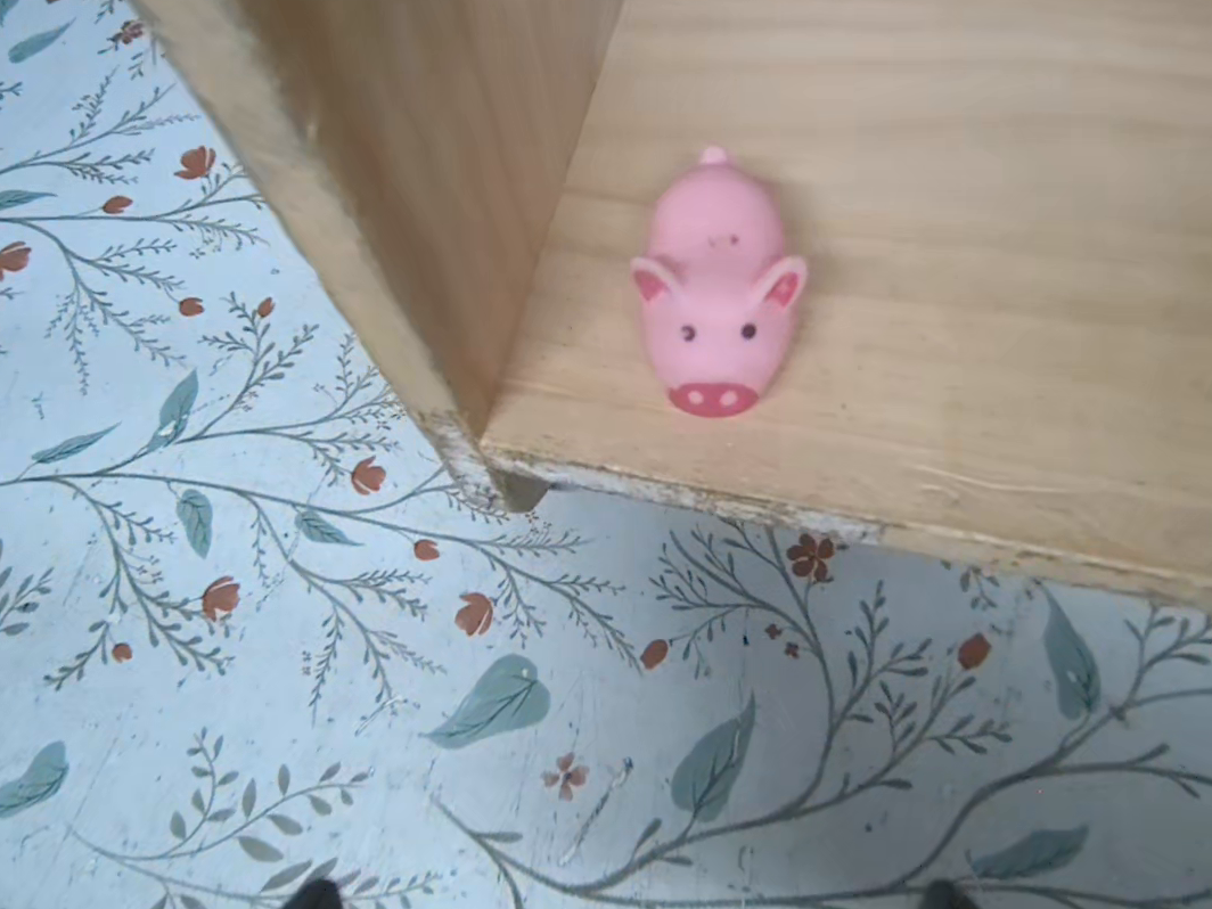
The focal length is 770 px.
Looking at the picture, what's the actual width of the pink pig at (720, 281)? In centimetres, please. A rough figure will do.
3 centimetres
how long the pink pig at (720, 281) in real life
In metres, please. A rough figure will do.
0.04 metres
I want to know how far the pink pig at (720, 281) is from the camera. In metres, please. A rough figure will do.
0.14 metres
